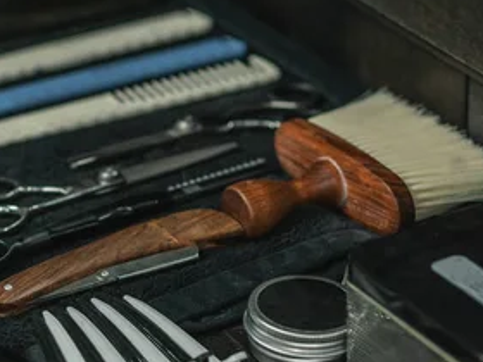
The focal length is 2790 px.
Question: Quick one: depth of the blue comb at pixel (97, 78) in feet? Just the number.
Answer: 5

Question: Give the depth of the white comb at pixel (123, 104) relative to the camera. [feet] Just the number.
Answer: 5

